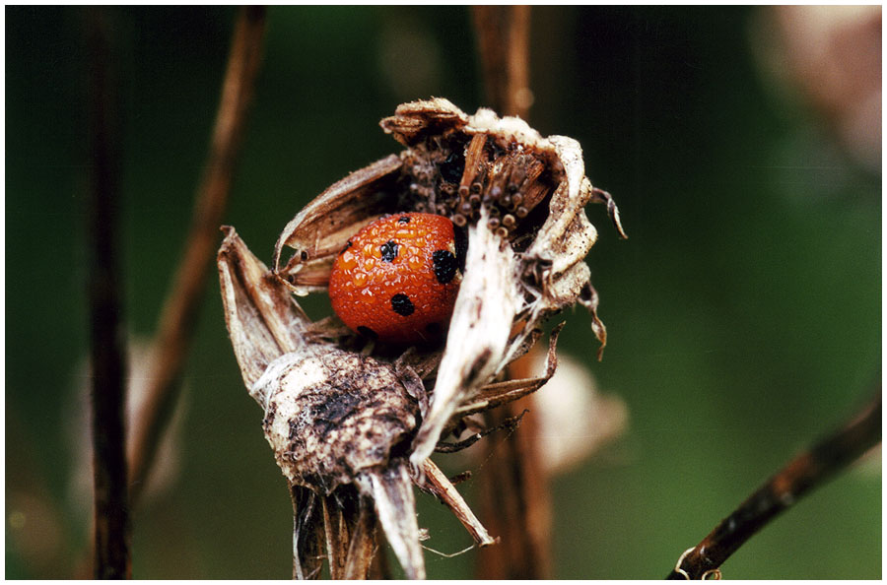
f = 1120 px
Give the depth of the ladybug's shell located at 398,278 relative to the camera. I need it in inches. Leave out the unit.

1.8

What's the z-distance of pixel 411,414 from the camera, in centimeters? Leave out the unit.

4.5

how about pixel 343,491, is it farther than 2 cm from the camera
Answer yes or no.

yes

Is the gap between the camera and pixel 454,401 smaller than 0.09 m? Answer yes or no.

yes

